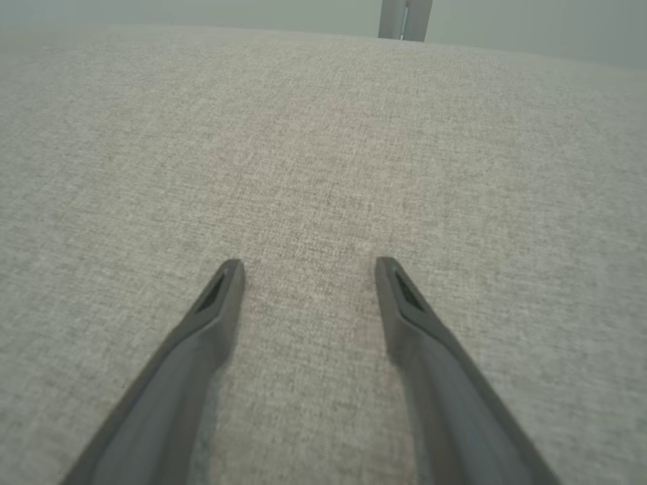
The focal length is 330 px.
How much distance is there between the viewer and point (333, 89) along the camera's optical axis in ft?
0.60

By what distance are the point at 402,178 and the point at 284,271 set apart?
6.3 cm

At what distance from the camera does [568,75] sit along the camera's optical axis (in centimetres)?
21.3

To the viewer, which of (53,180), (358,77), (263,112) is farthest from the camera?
(358,77)

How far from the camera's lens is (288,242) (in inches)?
4.37

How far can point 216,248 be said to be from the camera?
0.356 ft

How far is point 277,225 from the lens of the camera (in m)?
0.12

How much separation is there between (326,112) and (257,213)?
0.245 feet

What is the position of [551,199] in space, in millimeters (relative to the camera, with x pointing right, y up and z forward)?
(85, 16, 129)

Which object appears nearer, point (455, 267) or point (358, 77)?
point (455, 267)

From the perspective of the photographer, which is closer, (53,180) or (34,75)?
(53,180)

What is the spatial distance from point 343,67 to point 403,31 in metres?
0.41

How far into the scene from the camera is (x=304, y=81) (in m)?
0.19

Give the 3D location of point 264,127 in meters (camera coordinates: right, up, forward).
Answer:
(-0.028, 0.054, 0.154)

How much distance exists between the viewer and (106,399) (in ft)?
0.26

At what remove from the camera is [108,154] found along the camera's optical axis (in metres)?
0.14

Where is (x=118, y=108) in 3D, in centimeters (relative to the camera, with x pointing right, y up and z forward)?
(-10.8, 7.1, 16.6)

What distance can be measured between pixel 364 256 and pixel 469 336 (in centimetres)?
3.7

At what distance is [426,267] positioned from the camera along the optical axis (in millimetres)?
107

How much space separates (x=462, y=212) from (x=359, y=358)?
2.63 inches

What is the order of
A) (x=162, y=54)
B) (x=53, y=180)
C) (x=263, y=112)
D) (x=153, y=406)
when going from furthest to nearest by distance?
(x=162, y=54), (x=263, y=112), (x=53, y=180), (x=153, y=406)

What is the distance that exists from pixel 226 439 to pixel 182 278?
48 millimetres
